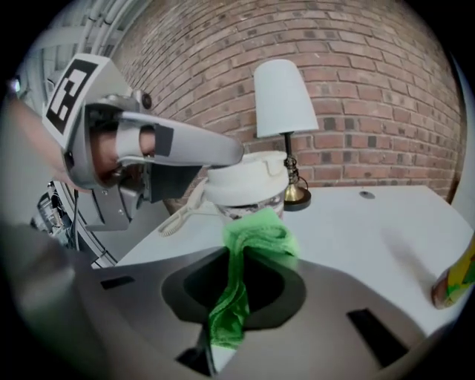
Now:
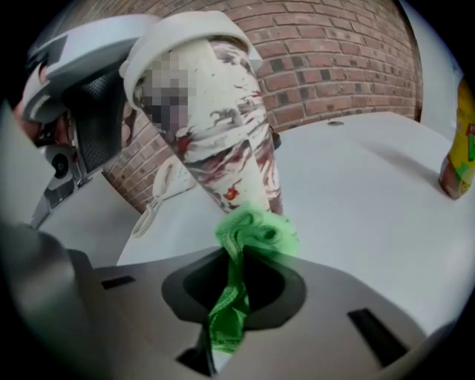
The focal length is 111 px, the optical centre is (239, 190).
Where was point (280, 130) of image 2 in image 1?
[314, 185]
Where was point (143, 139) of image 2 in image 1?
hidden
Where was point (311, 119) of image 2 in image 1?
[346, 182]
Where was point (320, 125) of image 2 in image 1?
[352, 192]
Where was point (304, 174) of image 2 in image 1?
[317, 246]
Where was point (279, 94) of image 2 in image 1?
[323, 153]
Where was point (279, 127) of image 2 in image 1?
[314, 182]
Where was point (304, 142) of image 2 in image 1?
[331, 209]
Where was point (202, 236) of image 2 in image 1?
hidden
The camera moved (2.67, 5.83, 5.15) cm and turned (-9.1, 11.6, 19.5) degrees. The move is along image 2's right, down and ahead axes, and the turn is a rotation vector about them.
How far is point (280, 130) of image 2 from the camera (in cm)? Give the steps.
Match in image 1: (314, 185)
Lens distortion: too large to triangulate
Estimated depth ≈ 38.5 cm
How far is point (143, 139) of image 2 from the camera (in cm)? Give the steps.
Match in image 1: hidden, so can't triangulate
Estimated depth ≈ 37.9 cm
